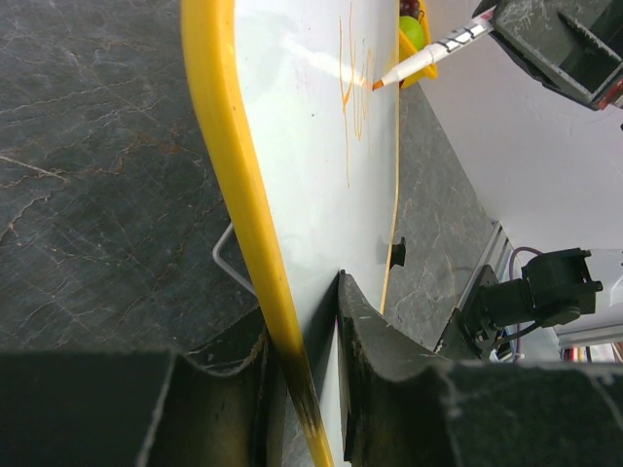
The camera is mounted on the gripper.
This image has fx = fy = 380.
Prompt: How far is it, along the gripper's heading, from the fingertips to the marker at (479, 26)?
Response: 0.133 m

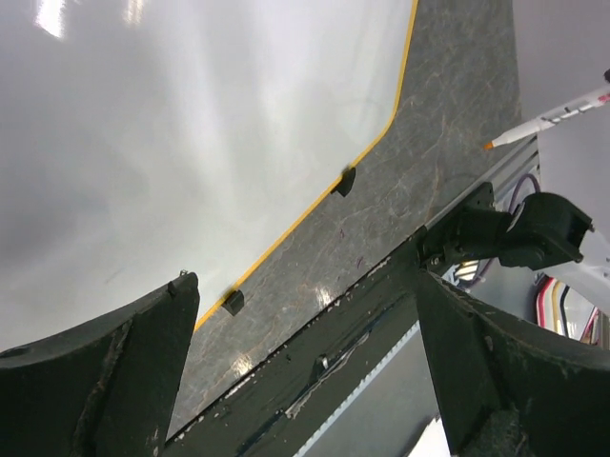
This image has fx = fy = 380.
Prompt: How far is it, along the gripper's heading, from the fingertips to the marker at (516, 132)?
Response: 0.127 m

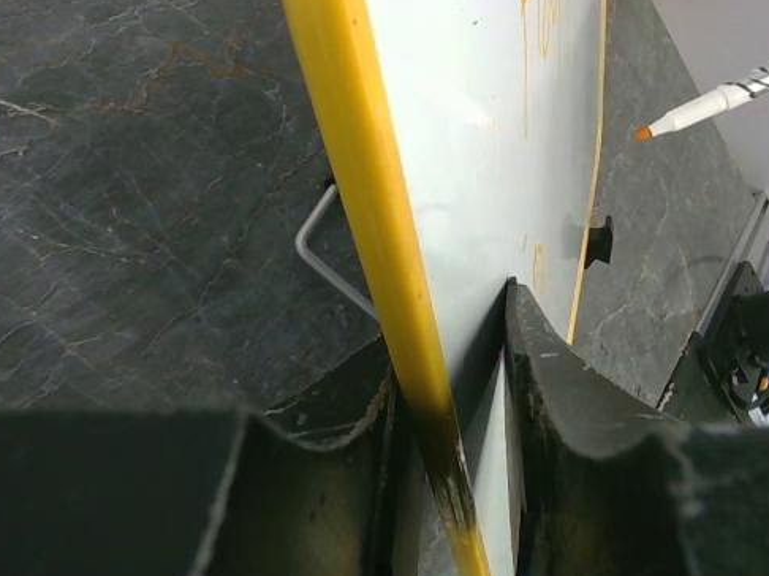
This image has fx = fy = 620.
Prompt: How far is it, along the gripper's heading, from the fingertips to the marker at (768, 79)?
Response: 0.103 m

